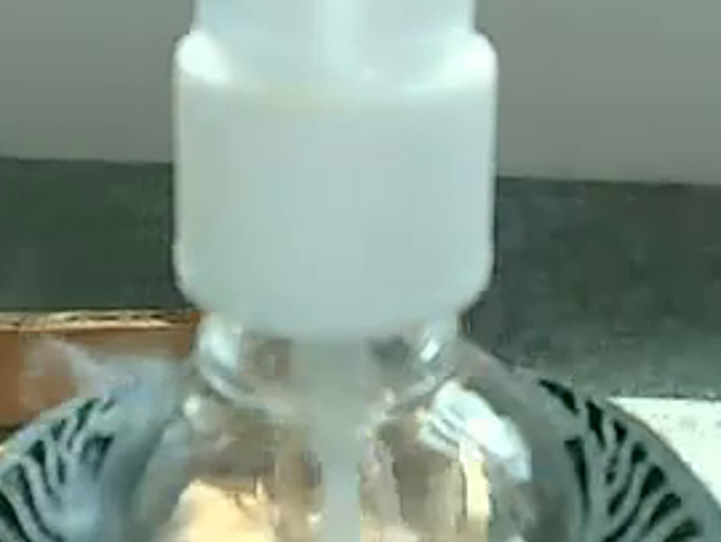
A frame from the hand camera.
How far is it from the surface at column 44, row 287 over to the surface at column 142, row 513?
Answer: around 33.9 cm
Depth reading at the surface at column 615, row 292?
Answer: around 41.9 cm
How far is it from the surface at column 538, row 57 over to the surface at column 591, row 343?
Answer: around 11.0 cm
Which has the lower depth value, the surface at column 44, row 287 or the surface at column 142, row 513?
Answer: the surface at column 142, row 513
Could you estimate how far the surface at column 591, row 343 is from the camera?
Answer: around 40.0 cm
